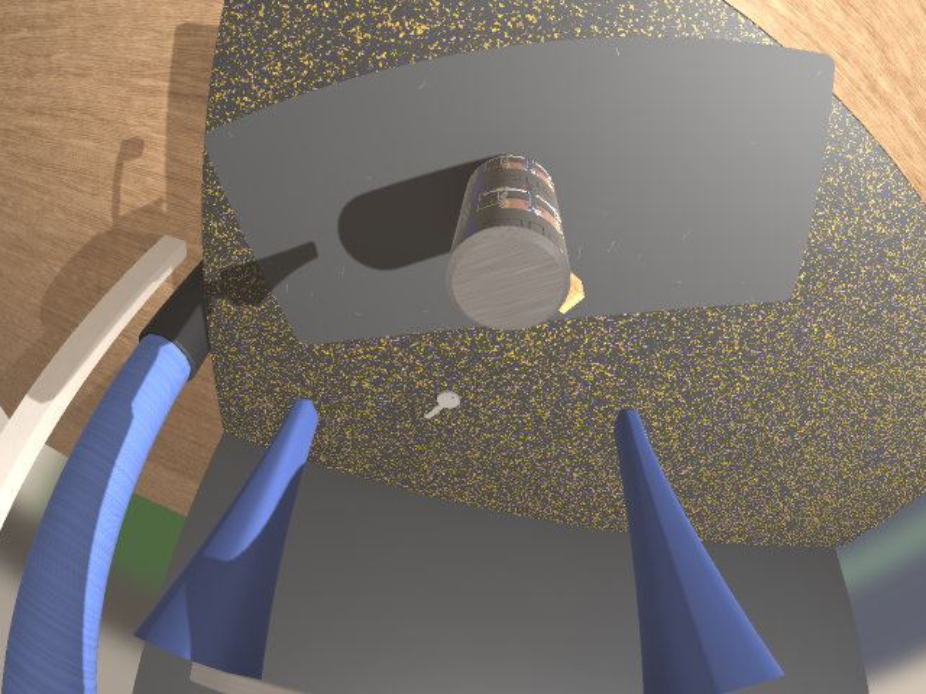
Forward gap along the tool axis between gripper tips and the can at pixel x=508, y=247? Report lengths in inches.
In the gripper's forward direction, the gap from the tips to the can at pixel x=508, y=247 measures 3.9 inches.
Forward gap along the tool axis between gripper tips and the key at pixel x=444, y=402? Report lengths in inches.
In the gripper's forward direction, the gap from the tips to the key at pixel x=444, y=402 measures 8.4 inches.
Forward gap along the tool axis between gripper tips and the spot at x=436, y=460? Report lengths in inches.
In the gripper's forward direction, the gap from the tips to the spot at x=436, y=460 measures 8.4 inches.
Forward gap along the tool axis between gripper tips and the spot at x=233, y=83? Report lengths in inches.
In the gripper's forward direction, the gap from the tips to the spot at x=233, y=83 measures 9.0 inches.
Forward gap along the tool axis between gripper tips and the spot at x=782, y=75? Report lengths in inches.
In the gripper's forward direction, the gap from the tips to the spot at x=782, y=75 measures 8.6 inches.
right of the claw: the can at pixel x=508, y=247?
yes
